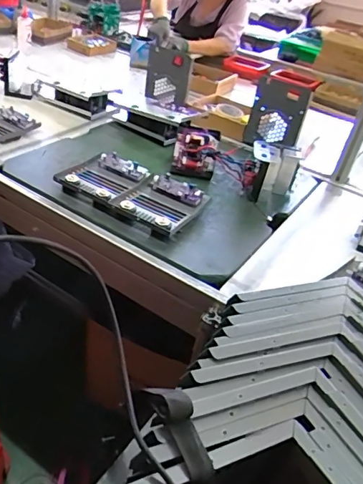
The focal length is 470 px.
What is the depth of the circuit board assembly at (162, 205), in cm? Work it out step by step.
Edge pixels: (109, 203), (209, 197)
Actual size: about 20.9 cm
Size in pixels = sqrt((209 - 109)^2 + (203 - 197)^2) = 100 px
Distance from the camera = focal length * actual size / size in pixels = 470 * 20.9 / 100 = 98.2 cm
